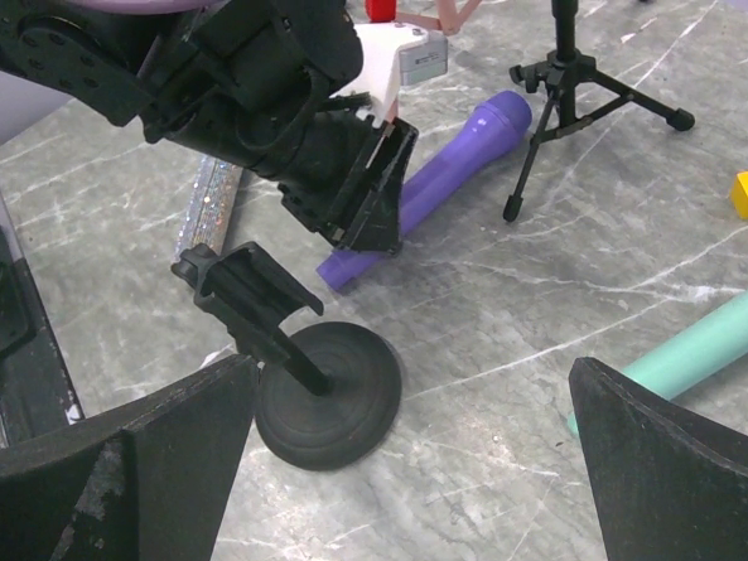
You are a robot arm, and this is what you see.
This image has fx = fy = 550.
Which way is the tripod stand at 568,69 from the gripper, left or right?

right

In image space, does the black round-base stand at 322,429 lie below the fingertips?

yes

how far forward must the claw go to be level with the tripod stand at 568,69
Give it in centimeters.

33 cm

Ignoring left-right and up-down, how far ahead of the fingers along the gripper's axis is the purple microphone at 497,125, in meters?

0.33 m

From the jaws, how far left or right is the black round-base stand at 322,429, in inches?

left 3 in

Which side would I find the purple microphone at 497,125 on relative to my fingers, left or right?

right

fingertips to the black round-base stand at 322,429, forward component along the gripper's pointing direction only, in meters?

0.10 m

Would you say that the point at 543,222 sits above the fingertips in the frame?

yes

